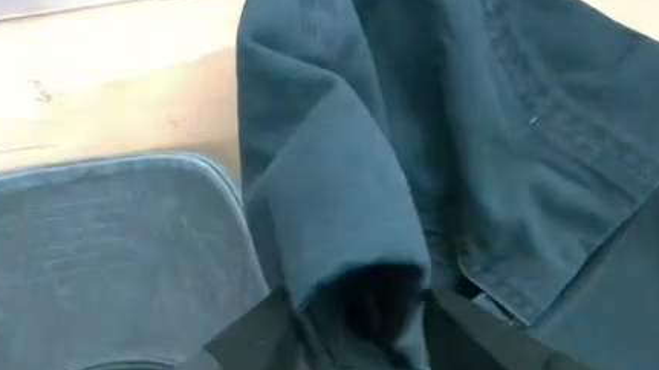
Prompt: If the camera pans left, does the lighter grey cap at (31, 283) leave the frame earlier or later than whatever is at the centre right now?
Response: later

Prompt: Suppose a camera move to centre the dark blue cap at (505, 146) is too large. Which side of centre will the dark blue cap at (505, 146) end up on, right or left?
Response: left

Prompt: Which way, right or left, should the robot turn its wrist to bring the dark blue cap at (505, 146) to the middle of the picture?
Response: right

Prompt: If the lighter grey cap at (31, 283) must end up exactly halfway across the photo, which way does it travel, left or right?
Response: right

Prompt: Suppose the gripper picks items starting from the bottom of the frame and working up. Which of the lighter grey cap at (31, 283) or the dark blue cap at (505, 146) does it pick second?
Response: the dark blue cap

